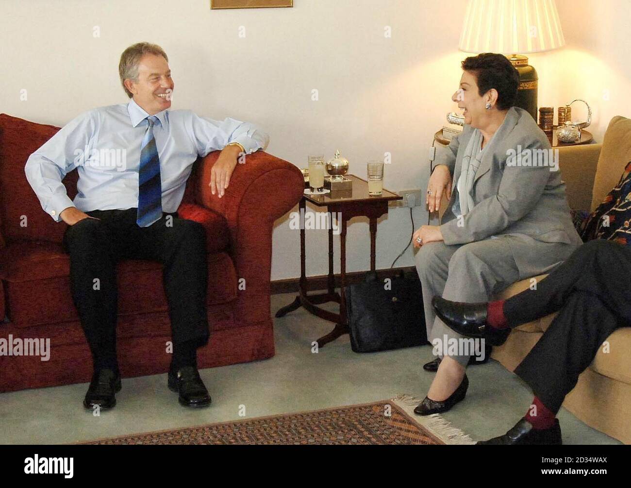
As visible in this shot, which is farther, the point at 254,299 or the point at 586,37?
the point at 586,37

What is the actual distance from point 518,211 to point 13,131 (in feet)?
6.07

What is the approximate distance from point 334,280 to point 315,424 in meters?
1.20

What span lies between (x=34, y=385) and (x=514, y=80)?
1.90 meters

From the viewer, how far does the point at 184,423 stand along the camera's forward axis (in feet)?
8.05

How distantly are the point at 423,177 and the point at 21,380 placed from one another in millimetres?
2025

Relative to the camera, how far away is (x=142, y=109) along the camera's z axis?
9.62ft

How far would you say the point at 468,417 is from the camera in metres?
2.48

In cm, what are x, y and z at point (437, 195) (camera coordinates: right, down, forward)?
(43, -17, 282)

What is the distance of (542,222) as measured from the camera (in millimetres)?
2582

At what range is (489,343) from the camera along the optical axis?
2449 mm

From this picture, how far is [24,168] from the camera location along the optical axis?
2945 millimetres

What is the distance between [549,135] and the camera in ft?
11.5

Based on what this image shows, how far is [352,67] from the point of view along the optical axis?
358cm

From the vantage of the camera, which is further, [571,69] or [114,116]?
[571,69]

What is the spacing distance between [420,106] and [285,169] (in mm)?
1156

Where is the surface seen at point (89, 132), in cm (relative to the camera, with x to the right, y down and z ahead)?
(-82, -41, 290)

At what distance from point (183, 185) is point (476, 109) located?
114 centimetres

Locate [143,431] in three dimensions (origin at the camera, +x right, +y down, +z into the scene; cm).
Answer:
(-52, 56, 240)

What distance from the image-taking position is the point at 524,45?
10.7 feet
